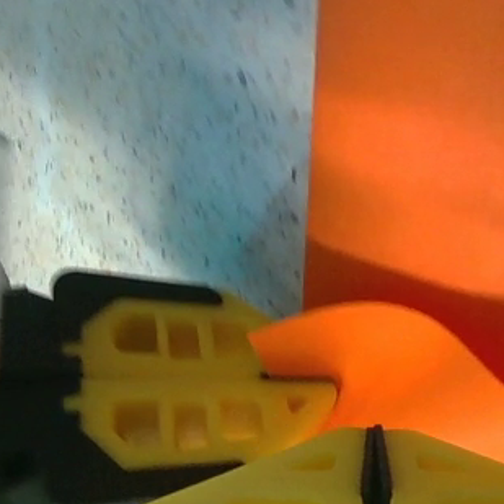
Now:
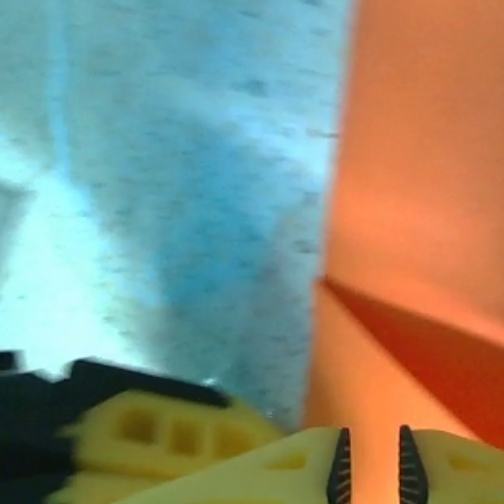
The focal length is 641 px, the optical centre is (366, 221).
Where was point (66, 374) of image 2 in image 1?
moved
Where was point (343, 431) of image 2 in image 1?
on the gripper
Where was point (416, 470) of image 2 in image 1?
on the gripper
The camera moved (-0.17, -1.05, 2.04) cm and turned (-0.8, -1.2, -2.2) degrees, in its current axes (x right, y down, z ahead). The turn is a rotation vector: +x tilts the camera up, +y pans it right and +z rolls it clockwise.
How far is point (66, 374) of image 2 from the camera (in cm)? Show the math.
Same point in image 1: it moved, so can't triangulate
Depth by eye ~ 14.4 cm
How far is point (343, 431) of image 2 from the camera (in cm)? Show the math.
Same point in image 1: it moves with the camera, so can't triangulate
Depth by eye ~ 9.1 cm
